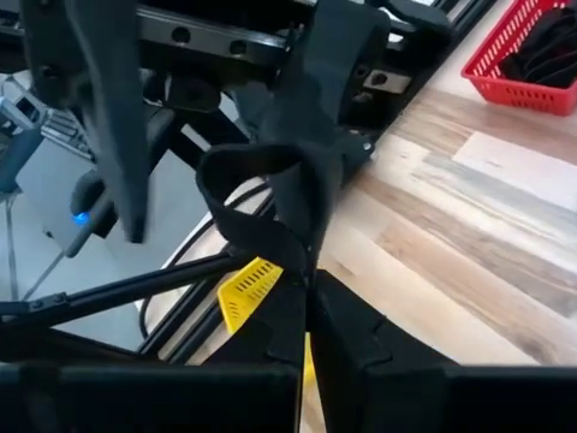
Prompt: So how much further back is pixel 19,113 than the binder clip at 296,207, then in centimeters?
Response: 267.1

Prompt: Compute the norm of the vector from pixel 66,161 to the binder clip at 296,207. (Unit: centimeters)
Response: 101.4

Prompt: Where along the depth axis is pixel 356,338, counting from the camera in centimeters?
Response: 6.7

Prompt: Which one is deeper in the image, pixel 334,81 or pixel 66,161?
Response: pixel 66,161

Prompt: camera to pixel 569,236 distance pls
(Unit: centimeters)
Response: 36.3

